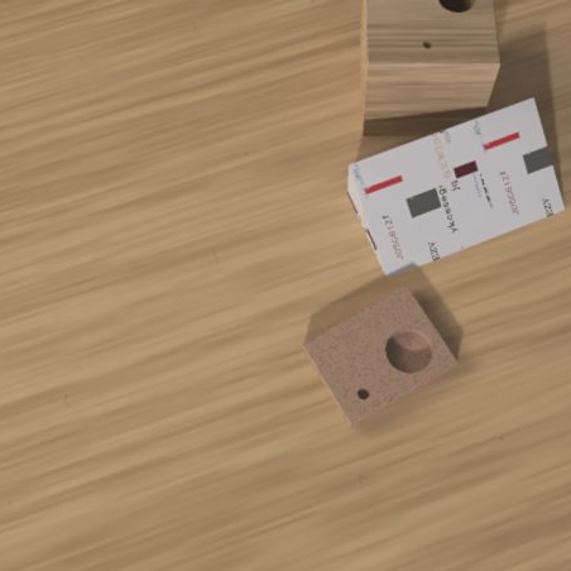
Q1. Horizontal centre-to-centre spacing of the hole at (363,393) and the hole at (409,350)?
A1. 31 millimeters

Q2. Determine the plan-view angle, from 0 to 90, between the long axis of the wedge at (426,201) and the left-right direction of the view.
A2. 21°

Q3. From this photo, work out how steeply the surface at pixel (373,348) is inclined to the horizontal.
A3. 0°

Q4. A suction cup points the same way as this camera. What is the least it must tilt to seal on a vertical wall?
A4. 69°

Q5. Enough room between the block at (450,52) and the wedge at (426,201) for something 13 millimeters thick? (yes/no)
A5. no

